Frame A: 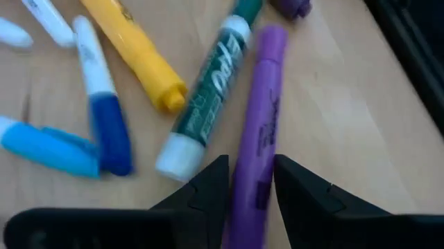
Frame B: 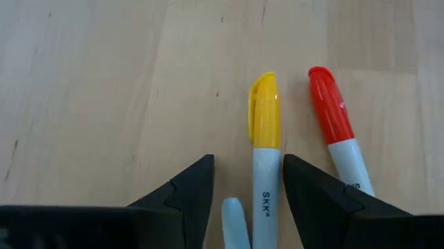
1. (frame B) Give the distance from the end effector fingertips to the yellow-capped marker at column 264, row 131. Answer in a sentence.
The Euclidean distance from the gripper fingertips to the yellow-capped marker at column 264, row 131 is 20 mm.
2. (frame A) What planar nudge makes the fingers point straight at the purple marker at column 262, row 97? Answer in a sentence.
Lining up the fingers on the purple marker at column 262, row 97 means moving them 8 mm right and 32 mm up.
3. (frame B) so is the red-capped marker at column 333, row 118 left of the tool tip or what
no
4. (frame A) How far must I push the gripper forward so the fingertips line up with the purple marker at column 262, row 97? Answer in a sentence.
Moving straight along its axis, the tool tip reaches the level of the purple marker at column 262, row 97 after 9 mm.
